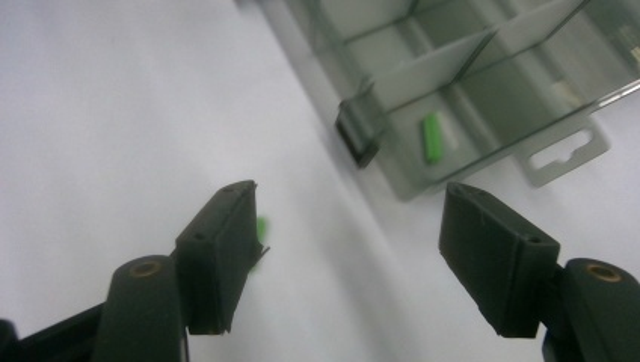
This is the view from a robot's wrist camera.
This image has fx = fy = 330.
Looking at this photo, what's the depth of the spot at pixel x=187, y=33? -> I'd estimate 18.2 centimeters.
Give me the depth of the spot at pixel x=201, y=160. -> Depth: 16.2 centimeters.
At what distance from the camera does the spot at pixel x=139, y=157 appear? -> Estimated at 16.2 centimeters.
